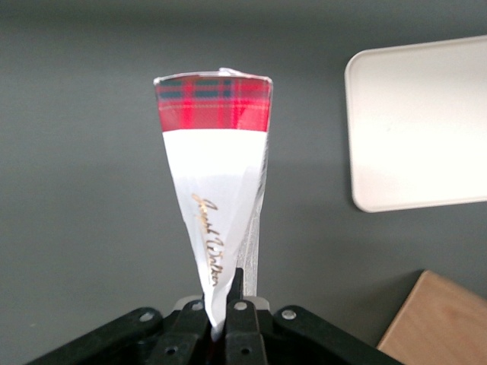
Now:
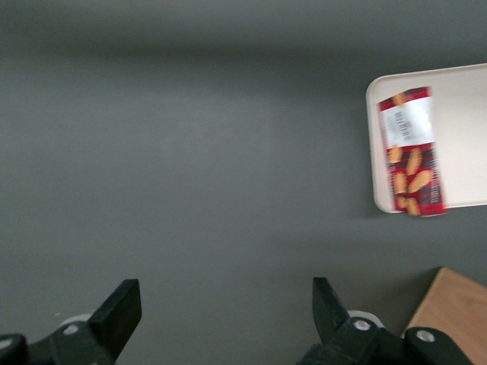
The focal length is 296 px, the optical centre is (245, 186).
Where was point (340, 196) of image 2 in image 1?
[313, 192]
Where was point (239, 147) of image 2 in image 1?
hidden
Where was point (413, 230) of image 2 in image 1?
[394, 230]
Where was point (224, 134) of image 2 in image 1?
hidden
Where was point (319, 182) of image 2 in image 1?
[289, 176]
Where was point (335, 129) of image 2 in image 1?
[308, 114]
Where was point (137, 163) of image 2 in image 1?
[75, 155]
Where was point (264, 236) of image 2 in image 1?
hidden
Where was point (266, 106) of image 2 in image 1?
hidden
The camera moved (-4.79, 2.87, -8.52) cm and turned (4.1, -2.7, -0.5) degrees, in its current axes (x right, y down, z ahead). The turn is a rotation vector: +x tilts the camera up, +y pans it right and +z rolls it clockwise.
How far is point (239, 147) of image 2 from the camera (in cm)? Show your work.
Same point in image 1: hidden, so can't triangulate
Estimated depth ≈ 60.1 cm
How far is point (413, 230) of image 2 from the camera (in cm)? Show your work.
Same point in image 1: (394, 230)
Lens distortion: small
Without the rotation = (394, 230) rotated by (-4.1, 2.7, 0.5) degrees = (414, 255)
Parallax in y = 255 - 230 = 25 px
Pixels from centre = 255 - 186 = 69 px
Depth = (focal length · move down - pixels from centre · move ahead) / parallax = (296 · 2.87 - 69 · (-8.52)) / 25 = (849.52 - (-587.88)) / 25 = 1437.4 / 25 = 57.5 cm
